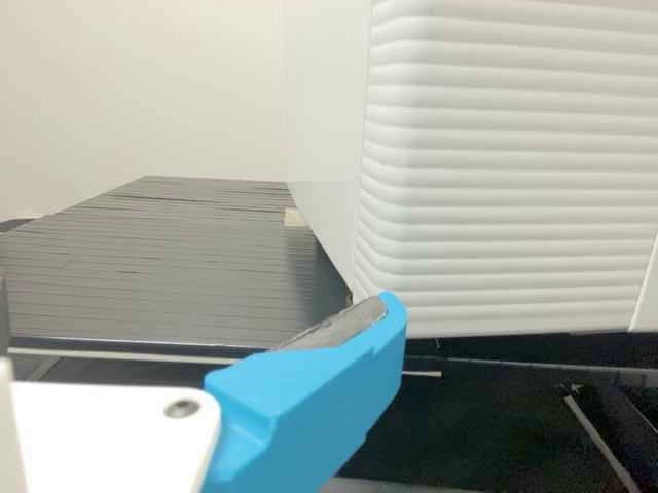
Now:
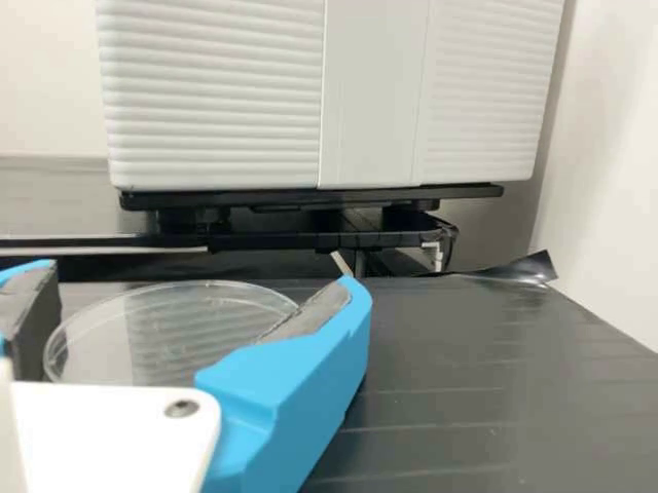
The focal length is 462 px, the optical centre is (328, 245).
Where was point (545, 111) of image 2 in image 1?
out of view
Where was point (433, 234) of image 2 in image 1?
out of view
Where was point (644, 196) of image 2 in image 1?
out of view
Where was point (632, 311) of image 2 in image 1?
out of view
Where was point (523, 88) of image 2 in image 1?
out of view
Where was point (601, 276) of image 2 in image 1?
out of view
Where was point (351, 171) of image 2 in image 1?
out of view
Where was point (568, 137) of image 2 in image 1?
out of view
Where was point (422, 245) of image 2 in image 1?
out of view
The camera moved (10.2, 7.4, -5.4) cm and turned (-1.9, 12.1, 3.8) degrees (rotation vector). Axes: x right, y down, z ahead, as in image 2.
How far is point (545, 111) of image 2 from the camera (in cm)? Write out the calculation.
Match in image 1: out of view, so can't triangulate
Depth ≈ 34.9 cm
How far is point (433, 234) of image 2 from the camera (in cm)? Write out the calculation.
Match in image 1: out of view, so can't triangulate
Depth ≈ 36.3 cm
